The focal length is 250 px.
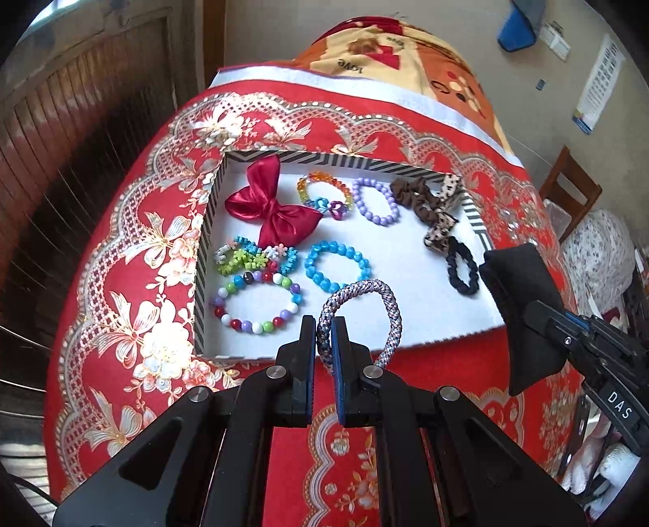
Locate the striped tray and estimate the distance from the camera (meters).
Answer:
[203, 260], 0.198 meters

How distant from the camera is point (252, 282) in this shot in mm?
225

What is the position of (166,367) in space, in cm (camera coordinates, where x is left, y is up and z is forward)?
(13.6, -8.9, 17.6)

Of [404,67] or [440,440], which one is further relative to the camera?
[404,67]

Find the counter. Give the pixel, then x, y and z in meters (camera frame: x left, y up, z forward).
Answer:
(287,466), at (0.028, -0.166, 0.157)

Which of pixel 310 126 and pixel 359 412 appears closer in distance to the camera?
pixel 359 412

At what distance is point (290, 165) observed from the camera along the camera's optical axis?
0.289 metres

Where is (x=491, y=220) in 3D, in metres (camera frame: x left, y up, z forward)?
(-0.291, 0.078, 0.354)

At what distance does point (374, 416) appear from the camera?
0.219 ft

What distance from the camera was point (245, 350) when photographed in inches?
7.71

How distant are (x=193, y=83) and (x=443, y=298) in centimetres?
78.7

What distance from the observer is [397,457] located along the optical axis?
4.6 centimetres

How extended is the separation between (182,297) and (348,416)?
0.199 metres

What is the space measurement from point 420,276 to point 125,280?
320 millimetres

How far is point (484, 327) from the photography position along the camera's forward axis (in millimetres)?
250

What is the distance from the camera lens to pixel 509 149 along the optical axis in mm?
471

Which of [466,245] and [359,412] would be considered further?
[466,245]

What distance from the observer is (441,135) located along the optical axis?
38.4 centimetres

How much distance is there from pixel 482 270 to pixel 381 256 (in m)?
0.129
